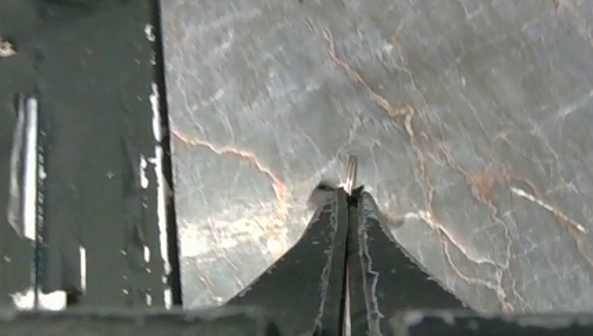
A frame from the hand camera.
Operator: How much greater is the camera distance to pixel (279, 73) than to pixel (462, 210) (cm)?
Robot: 3.7cm
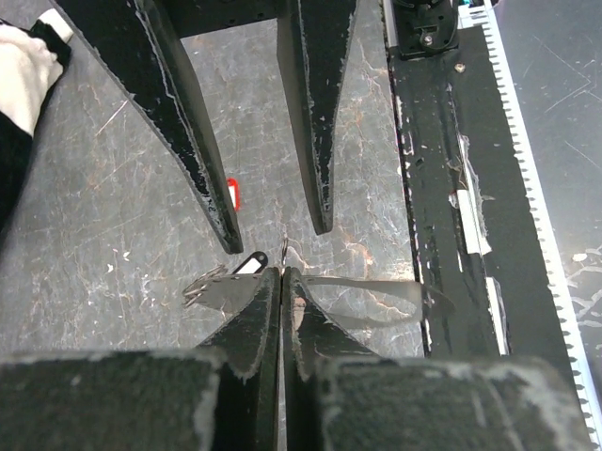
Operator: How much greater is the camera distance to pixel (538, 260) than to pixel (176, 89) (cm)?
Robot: 28.7cm
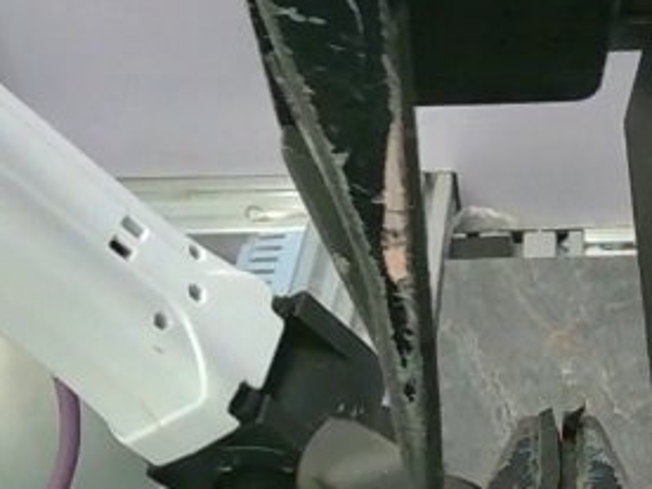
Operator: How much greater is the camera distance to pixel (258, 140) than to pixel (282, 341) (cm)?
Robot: 31.5cm
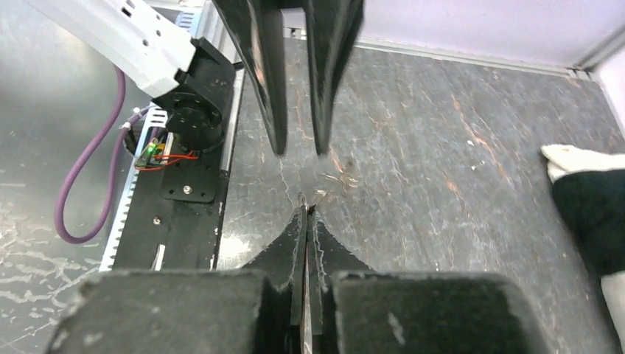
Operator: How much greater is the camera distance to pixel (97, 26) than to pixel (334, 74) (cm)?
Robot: 13.3cm
